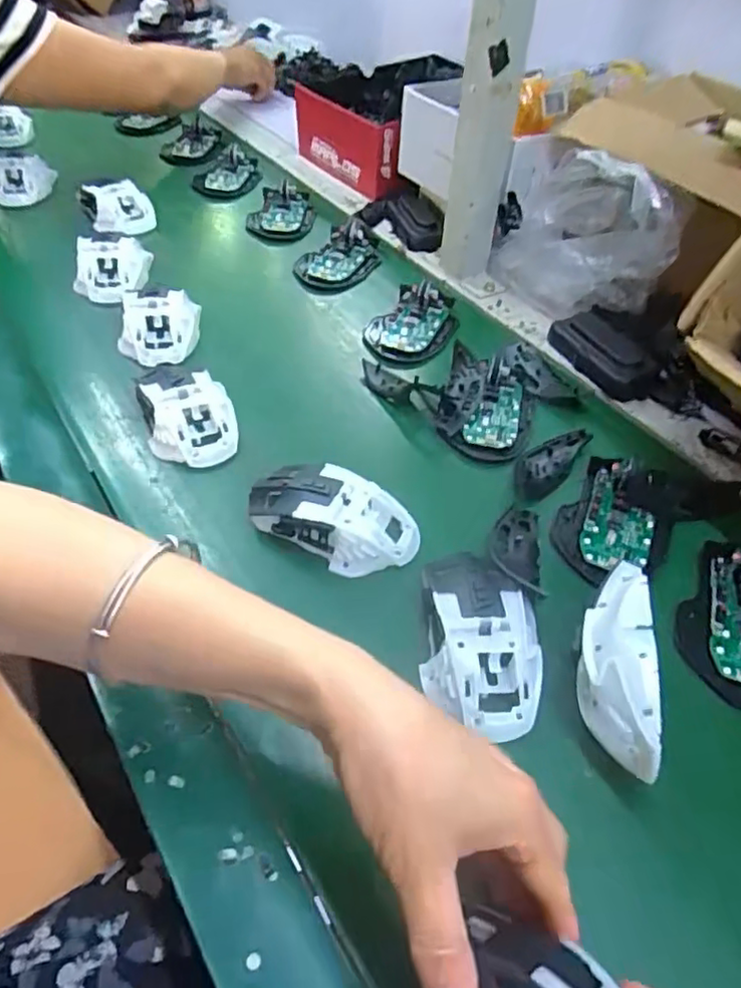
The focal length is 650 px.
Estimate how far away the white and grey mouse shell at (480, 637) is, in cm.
37.2
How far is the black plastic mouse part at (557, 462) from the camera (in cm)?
49.3
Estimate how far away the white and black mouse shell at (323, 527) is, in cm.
43.2
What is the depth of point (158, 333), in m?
0.554
